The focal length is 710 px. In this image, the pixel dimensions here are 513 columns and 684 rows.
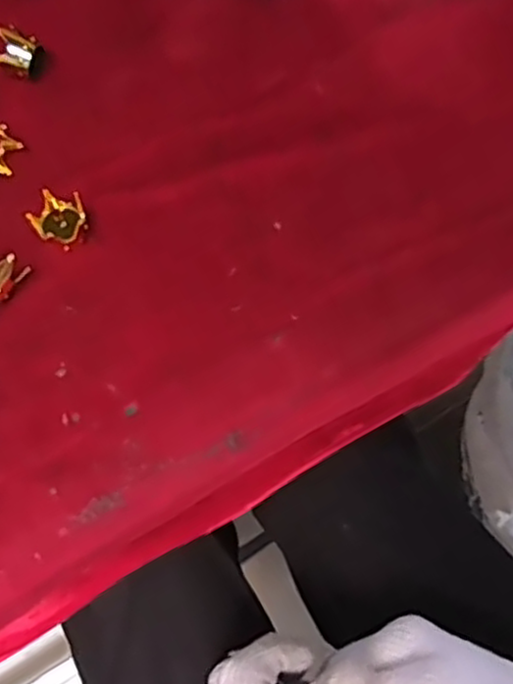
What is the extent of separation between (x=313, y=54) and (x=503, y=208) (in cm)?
14.9

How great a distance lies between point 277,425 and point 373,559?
0.120 metres

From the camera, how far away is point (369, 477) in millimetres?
419

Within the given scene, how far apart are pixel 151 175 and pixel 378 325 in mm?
154

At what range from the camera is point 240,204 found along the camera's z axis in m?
0.401

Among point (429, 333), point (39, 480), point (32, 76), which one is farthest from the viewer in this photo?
point (32, 76)

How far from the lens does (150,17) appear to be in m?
0.441

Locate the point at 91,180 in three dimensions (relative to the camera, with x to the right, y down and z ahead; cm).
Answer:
(-9.3, -9.1, 40.4)

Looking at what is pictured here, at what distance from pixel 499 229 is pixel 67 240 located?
0.778 ft

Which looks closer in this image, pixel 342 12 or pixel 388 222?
pixel 388 222

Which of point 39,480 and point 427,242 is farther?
point 427,242

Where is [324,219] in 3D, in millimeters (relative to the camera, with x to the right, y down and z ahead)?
(38, -68, 399)

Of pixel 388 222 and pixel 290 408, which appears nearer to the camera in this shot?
pixel 290 408

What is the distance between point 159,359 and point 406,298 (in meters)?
0.135

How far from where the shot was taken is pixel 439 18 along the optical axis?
0.452 meters

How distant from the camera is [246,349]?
36.4 cm

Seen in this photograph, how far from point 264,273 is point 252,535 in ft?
0.679

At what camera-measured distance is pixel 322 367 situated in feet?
1.184

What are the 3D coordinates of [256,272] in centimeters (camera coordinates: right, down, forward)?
(0.0, -3.7, 38.3)

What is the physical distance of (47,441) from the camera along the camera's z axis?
1.135ft

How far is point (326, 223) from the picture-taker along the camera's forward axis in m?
0.398

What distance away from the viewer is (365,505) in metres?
0.415

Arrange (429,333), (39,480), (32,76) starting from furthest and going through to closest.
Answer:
(32,76), (429,333), (39,480)
